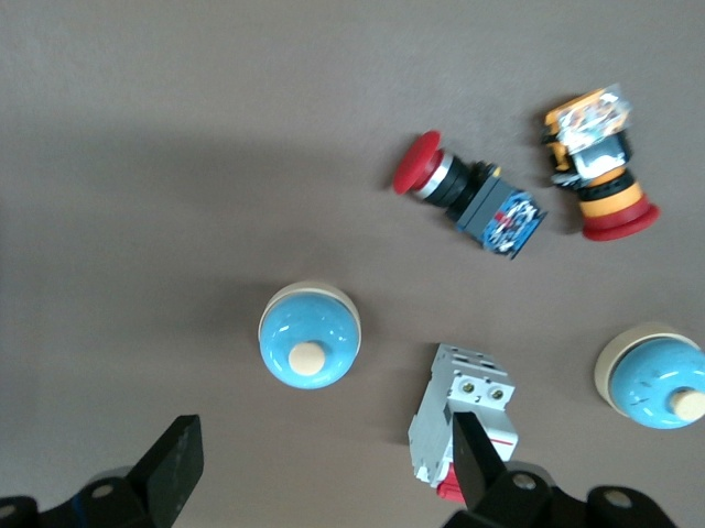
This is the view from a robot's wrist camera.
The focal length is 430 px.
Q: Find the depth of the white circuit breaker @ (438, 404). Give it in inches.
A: I'd estimate 10.0 inches.
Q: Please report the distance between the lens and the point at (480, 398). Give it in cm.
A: Its depth is about 24.3 centimeters.
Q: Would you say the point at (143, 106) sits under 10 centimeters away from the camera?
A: no
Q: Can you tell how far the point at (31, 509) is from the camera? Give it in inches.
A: Depth: 3.8 inches.
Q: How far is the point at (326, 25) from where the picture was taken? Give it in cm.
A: The depth is 22.6 centimeters.
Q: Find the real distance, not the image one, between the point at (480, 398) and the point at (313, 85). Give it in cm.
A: Around 20.0 centimeters.
